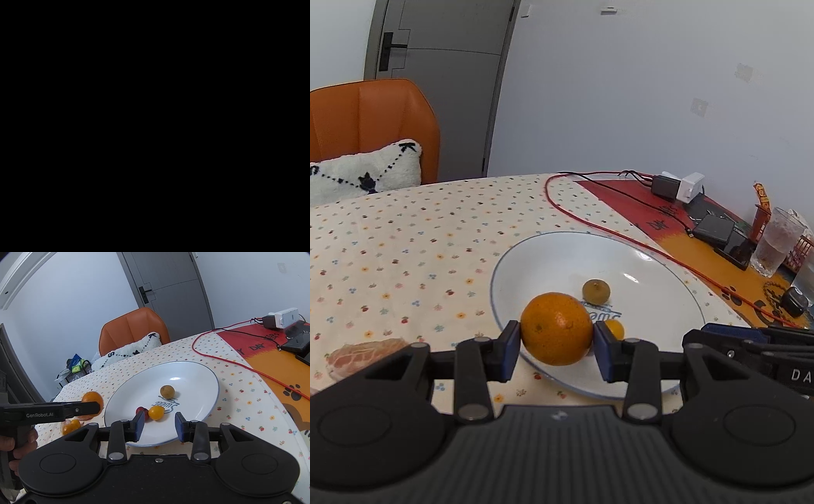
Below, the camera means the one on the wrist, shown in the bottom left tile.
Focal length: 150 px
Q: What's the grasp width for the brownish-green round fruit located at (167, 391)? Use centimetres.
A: 2.9 cm
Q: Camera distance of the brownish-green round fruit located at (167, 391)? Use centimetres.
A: 26.9 cm
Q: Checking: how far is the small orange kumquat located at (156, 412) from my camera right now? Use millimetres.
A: 234 mm
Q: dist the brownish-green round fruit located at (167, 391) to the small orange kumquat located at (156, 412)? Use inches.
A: 2.0 in
